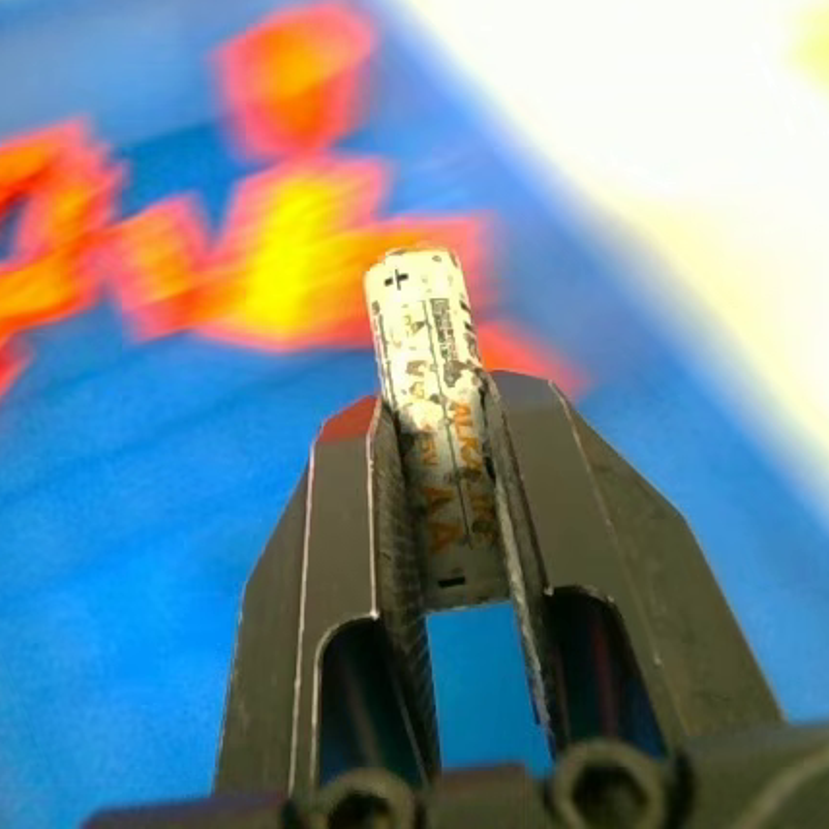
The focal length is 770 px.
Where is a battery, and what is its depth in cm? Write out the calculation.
Location: (432, 374)
Edge pixels: (411, 251), (470, 604)
Span in pixels = sqrt((470 - 411)^2 + (604 - 251)^2) = 358 px
Physical span ≈ 4.8 cm
Distance from the camera = focal length * physical span / span in pixels = 770 * 4.8 / 358 = 10.3 cm
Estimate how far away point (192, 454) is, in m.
0.19
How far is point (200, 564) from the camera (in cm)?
17.7
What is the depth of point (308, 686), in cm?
5.8
